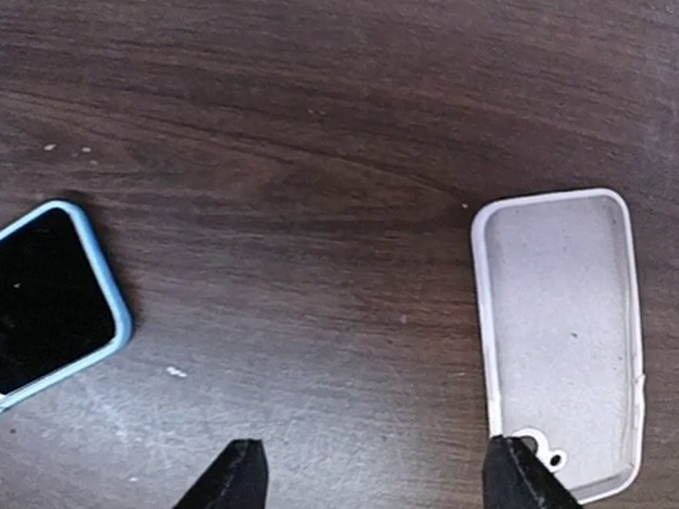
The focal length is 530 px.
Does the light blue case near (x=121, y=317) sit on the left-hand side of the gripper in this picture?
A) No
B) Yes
B

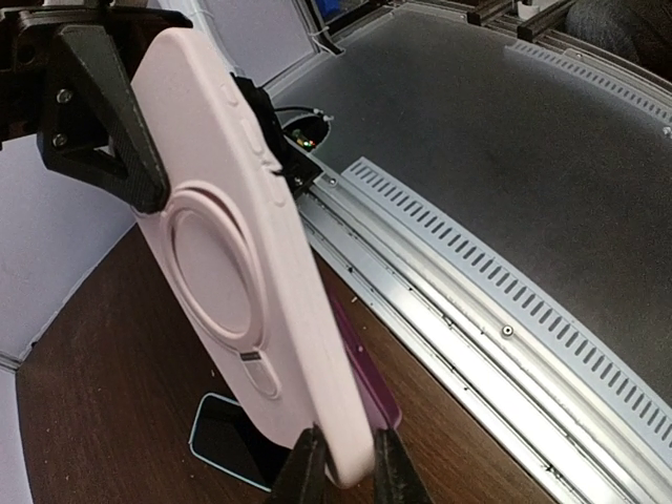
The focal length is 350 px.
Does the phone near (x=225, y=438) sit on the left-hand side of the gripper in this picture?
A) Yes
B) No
A

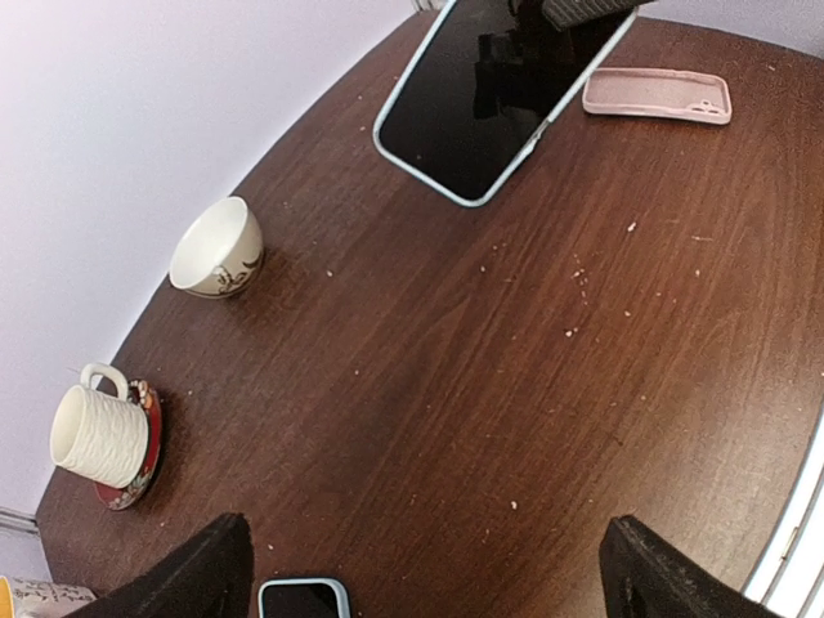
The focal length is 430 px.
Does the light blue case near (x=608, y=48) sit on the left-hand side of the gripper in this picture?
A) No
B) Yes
A

